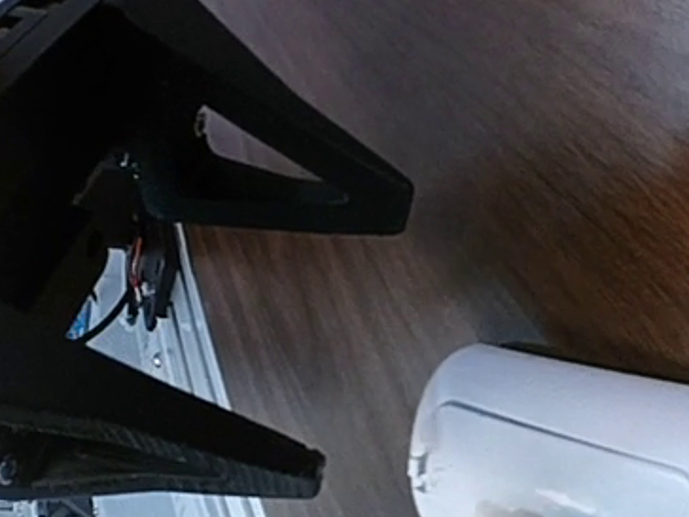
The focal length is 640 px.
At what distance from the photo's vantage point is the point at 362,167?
134 millimetres

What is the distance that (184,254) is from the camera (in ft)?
1.26

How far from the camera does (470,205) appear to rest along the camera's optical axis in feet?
0.50

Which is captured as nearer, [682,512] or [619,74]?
[682,512]

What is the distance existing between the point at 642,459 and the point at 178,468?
0.257ft

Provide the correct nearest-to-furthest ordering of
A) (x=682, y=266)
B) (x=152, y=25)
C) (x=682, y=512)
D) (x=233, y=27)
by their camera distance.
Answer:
(x=682, y=512) → (x=682, y=266) → (x=152, y=25) → (x=233, y=27)

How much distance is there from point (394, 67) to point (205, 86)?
2.92 inches

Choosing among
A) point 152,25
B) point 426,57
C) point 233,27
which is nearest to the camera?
point 152,25

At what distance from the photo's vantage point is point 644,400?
0.297 feet

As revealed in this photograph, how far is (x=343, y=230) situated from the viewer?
0.15m

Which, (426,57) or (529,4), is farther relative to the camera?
(426,57)

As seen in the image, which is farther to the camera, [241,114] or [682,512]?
[241,114]

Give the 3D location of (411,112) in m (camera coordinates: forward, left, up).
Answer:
(0.177, -0.019, 0.041)

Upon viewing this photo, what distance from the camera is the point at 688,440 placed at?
79 mm

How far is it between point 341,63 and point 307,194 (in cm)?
8.4

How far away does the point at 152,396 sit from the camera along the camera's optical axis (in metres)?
0.09

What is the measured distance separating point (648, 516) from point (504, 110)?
0.10 metres

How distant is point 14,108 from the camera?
0.366ft

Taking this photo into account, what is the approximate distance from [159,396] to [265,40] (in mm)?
230

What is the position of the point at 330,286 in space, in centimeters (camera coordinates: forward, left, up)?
(21.3, 0.5, -0.9)

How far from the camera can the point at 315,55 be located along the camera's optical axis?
237 mm

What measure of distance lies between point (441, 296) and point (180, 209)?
7.2cm

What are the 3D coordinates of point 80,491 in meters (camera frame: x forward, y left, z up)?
(0.119, 0.055, -0.048)
